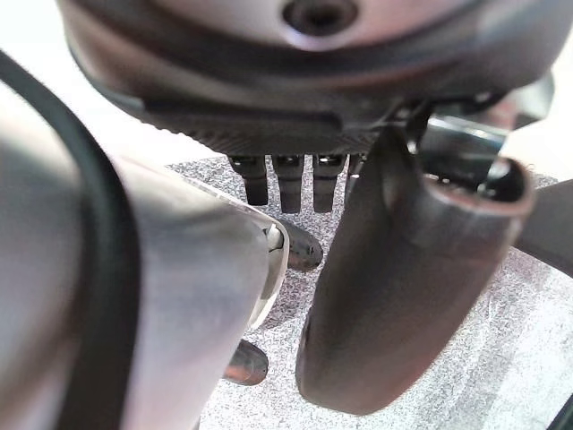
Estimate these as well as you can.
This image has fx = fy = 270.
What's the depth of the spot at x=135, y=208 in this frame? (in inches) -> approx. 2.1 in
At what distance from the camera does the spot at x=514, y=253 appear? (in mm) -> approx. 550 mm
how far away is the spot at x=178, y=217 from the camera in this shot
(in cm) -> approx. 6.8 cm
